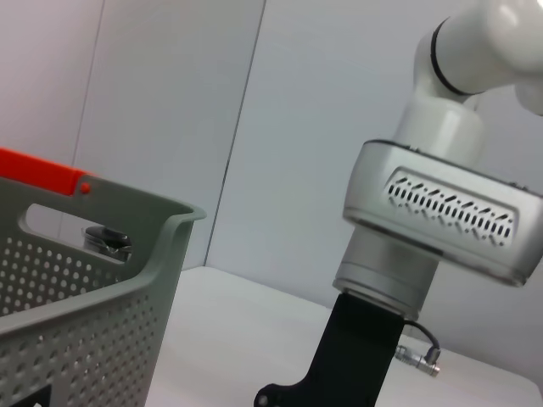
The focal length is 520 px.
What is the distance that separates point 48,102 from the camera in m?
0.549

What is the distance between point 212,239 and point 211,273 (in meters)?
0.067

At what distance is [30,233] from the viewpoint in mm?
442

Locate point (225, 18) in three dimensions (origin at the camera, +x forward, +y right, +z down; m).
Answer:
(0.830, -0.066, -0.302)

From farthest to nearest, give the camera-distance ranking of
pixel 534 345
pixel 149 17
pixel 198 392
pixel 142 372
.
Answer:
pixel 534 345, pixel 149 17, pixel 198 392, pixel 142 372

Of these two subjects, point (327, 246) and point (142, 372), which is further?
point (327, 246)

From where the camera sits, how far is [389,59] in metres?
0.871

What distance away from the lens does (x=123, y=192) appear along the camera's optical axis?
1.351 feet

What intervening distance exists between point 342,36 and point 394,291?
64.1 centimetres

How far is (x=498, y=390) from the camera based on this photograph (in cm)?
72.2

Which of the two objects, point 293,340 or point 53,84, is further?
point 293,340

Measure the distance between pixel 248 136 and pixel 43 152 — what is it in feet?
1.454

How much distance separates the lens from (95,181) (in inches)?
16.64

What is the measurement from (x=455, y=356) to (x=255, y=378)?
397 millimetres

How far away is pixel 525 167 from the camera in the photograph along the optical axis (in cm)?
82.1

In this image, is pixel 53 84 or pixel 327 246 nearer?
pixel 53 84

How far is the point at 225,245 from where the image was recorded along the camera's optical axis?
969 millimetres

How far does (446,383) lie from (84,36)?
0.622 meters

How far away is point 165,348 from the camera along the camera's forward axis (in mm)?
592

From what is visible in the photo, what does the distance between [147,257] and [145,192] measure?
51mm

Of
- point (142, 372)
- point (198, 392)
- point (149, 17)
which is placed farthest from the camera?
point (149, 17)

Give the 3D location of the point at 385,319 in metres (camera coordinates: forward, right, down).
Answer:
(0.361, 0.083, 0.078)

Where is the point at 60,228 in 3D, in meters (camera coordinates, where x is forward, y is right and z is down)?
(0.621, -0.245, 0.025)
